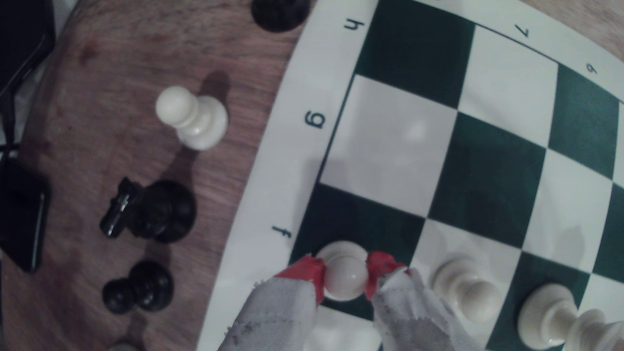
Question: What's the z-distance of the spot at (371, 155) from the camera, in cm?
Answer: 12.9 centimetres

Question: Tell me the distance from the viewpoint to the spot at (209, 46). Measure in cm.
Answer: 13.7 centimetres

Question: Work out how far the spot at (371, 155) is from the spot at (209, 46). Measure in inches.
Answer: 2.9 inches

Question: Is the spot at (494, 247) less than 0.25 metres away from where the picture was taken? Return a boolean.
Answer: true

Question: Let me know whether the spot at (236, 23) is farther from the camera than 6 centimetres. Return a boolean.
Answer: true

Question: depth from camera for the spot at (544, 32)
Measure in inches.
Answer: 5.1 inches

